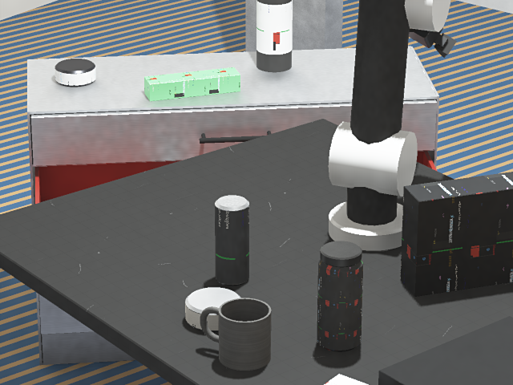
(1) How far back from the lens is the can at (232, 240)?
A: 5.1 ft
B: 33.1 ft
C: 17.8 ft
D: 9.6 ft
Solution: D: 9.6 ft
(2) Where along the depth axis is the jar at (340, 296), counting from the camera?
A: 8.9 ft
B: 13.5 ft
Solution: A: 8.9 ft
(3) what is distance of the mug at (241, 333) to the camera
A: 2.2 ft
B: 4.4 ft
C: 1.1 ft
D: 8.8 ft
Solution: D: 8.8 ft
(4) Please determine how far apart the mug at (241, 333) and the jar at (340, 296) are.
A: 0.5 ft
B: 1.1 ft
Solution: A: 0.5 ft
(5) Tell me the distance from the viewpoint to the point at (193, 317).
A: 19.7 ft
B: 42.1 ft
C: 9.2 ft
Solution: C: 9.2 ft
